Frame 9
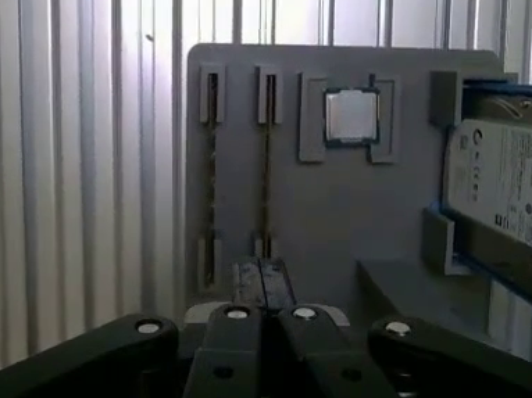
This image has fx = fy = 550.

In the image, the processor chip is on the right.
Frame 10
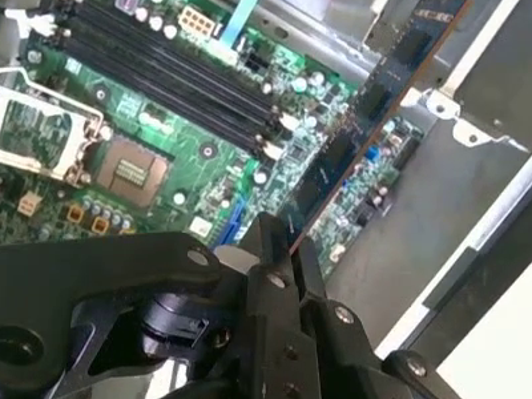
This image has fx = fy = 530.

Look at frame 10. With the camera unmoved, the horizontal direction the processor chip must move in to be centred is right.
